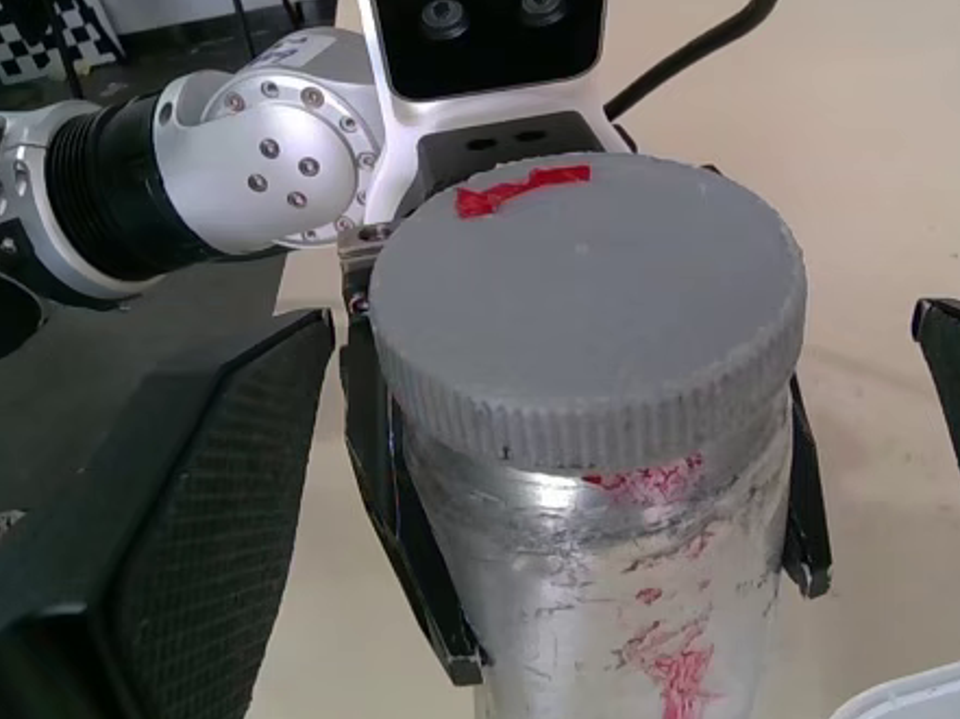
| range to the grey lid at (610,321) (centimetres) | 8 |
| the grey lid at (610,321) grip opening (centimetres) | 4 |
